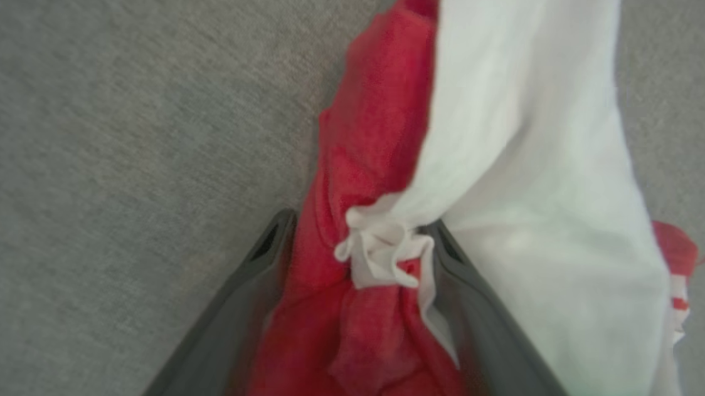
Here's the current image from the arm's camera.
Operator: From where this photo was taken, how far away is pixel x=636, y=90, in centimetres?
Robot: Its depth is about 9.5 cm.
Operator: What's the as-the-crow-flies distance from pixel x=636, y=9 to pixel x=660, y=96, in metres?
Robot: It comes to 0.030 m.
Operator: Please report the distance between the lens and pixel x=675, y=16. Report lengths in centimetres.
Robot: Depth: 9.2 cm.
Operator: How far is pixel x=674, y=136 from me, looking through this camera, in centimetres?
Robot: The camera is 10.5 cm from pixel x=674, y=136.
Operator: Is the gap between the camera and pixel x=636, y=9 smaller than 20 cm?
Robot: Yes
